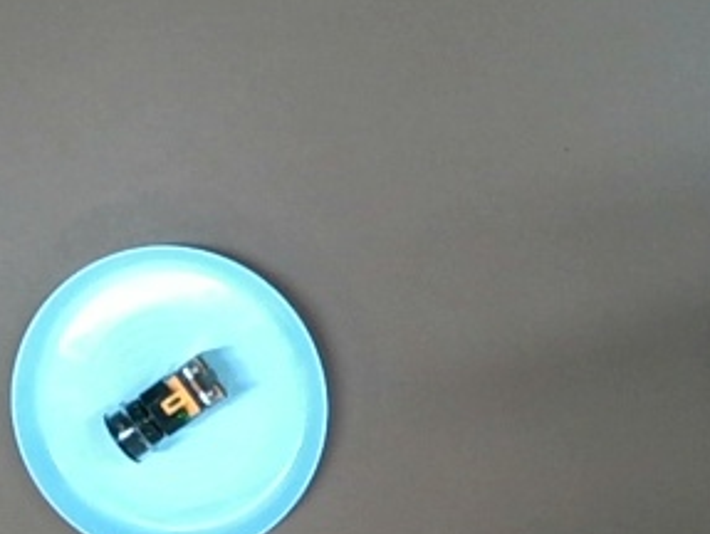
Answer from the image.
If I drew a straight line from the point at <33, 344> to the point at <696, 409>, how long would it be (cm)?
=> 38.1 centimeters
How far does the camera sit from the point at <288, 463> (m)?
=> 0.550 meters
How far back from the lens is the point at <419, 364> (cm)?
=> 55.6 centimeters
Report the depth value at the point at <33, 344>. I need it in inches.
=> 21.3 inches
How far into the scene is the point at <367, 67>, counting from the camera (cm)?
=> 55.1 centimeters
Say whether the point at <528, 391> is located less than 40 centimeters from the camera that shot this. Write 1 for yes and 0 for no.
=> 0
